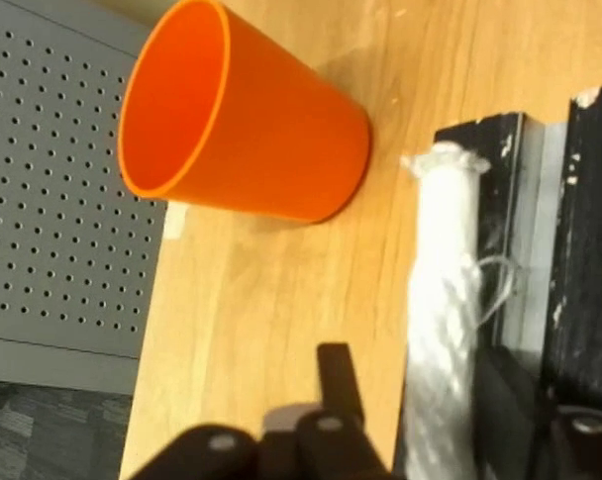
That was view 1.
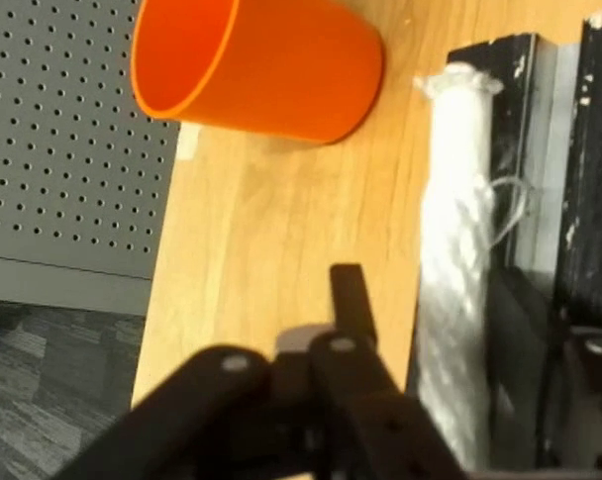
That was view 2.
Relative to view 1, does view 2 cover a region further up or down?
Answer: down
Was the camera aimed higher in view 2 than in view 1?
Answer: no
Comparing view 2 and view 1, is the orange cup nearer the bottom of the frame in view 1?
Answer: yes
